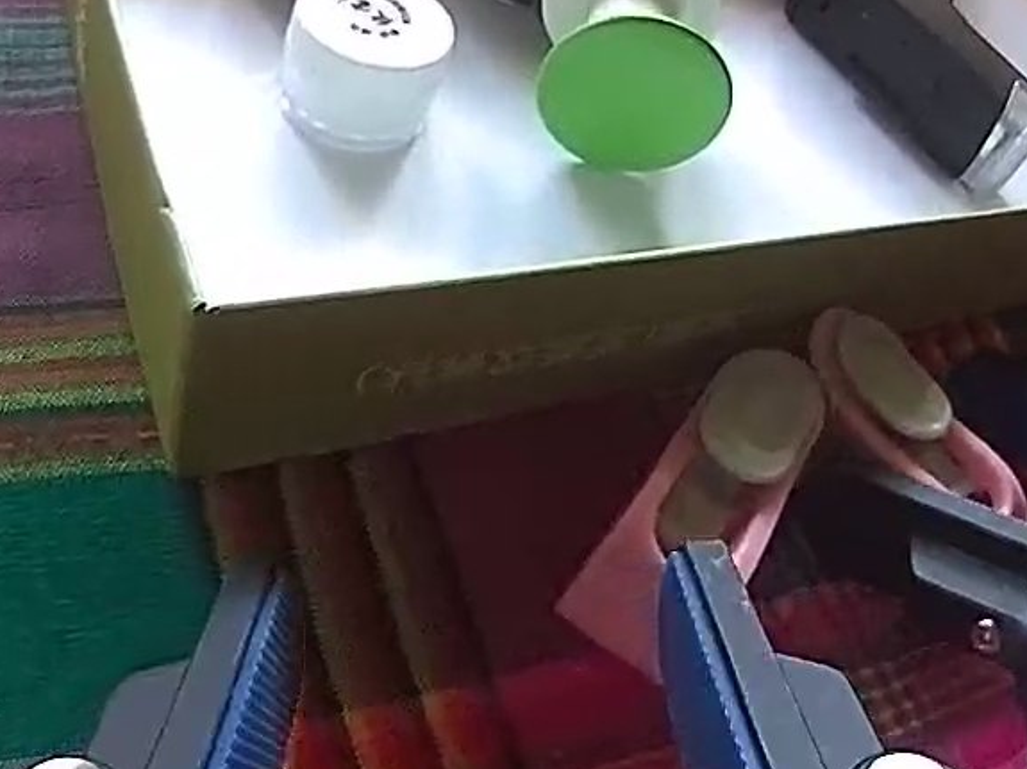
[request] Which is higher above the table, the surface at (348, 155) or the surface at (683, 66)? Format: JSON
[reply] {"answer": "surface at (683, 66)"}
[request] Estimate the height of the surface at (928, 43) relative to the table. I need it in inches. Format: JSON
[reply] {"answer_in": 1}
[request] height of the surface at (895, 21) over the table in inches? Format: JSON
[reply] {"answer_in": 1}
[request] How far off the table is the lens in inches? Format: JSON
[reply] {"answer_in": 5}
